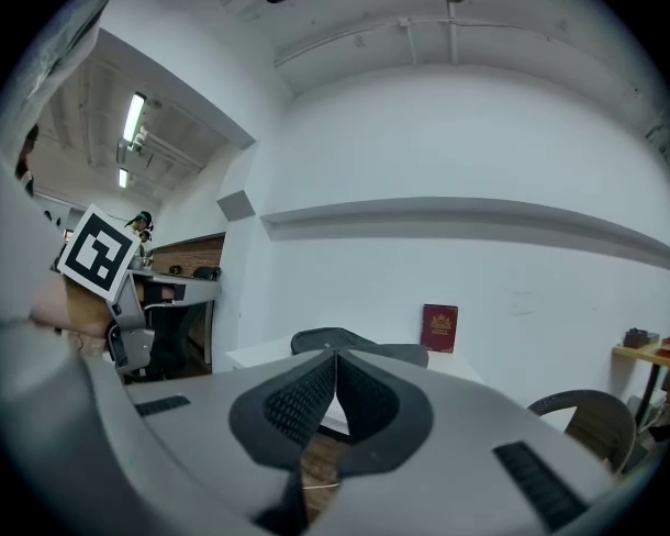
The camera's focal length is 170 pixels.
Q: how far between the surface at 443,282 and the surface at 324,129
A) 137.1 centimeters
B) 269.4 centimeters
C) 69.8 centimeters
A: A)
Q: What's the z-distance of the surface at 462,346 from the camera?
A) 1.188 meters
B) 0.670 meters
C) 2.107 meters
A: B)
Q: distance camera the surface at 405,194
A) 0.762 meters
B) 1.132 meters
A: A)
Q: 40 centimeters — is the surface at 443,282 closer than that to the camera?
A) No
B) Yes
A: A)
